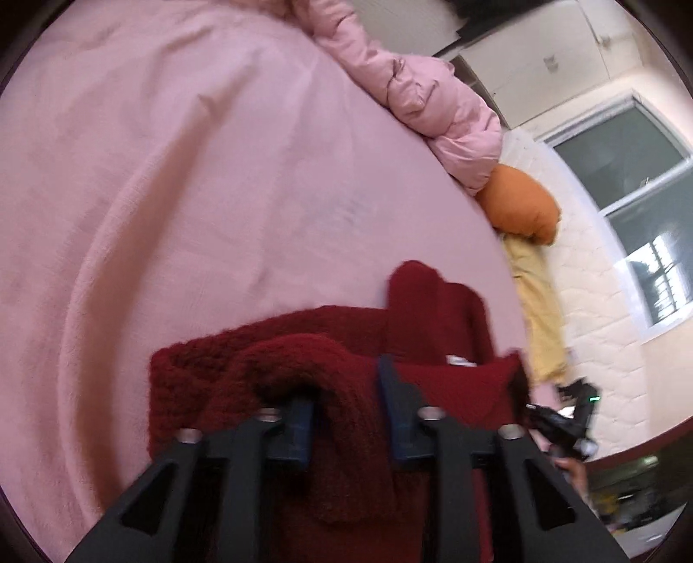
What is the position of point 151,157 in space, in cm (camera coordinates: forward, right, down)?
(9.8, -10.1, -7.2)

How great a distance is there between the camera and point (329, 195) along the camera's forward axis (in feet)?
0.736

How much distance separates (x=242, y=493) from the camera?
0.045 meters

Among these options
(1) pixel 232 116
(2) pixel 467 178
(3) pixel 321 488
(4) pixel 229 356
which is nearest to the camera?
(3) pixel 321 488

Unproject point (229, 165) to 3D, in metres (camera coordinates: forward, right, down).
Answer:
(0.154, -0.079, -0.088)

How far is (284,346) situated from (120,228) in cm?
8.9

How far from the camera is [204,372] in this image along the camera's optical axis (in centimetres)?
9.1

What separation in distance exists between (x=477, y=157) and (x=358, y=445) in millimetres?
764

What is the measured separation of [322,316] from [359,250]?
0.303ft

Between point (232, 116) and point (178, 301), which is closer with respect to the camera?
point (178, 301)

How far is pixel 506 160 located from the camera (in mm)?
1264

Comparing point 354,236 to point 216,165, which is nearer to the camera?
point 216,165

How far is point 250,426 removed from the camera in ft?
0.229

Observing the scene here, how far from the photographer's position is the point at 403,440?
69 millimetres

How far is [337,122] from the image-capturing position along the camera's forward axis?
298 mm

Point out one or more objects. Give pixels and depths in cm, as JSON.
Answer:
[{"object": "pink bed", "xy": [195, 182], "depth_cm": 13.1}, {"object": "red sweater", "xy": [311, 346], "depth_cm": 10.1}]

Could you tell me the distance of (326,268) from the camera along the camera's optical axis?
18.6 cm

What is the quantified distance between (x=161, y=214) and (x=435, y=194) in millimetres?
468
